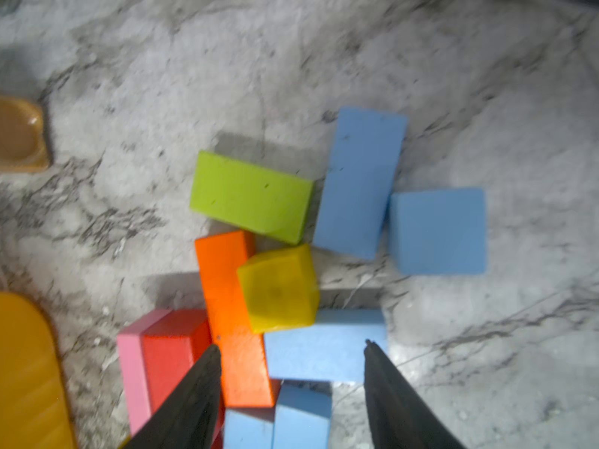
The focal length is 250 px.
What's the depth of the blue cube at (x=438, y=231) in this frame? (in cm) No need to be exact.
I'd estimate 9 cm.

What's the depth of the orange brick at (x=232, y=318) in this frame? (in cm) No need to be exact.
I'd estimate 13 cm.

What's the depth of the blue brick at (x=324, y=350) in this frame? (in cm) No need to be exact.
I'd estimate 12 cm.

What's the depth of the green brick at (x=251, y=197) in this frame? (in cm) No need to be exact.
I'd estimate 12 cm.

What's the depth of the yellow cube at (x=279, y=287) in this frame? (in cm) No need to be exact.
I'd estimate 11 cm.

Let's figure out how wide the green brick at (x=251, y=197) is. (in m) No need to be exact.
Approximately 0.03 m.

